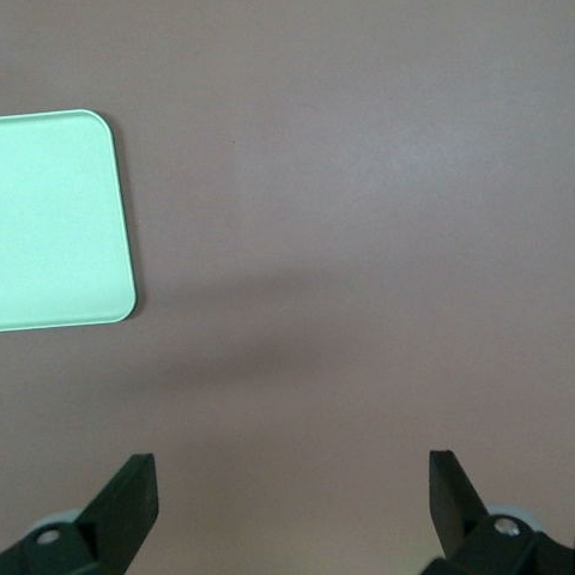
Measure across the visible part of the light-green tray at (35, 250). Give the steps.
Real size ≈ 26.8 cm
Opposite edges: (20, 115), (37, 327)
Size in the image = √((37 − 20)² + (327 − 115)²) = 213 px
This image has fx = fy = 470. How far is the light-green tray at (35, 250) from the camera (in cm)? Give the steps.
Depth = focal length × real size ÷ size in the image = 470 × 26.8 ÷ 213 = 59.1 cm
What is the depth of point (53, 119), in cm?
56.4
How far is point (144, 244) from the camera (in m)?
0.592
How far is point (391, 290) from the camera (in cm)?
59.5
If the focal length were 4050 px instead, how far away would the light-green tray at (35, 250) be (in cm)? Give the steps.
Depth = focal length × real size ÷ size in the image = 4050 × 26.8 ÷ 213 = 509.6 cm
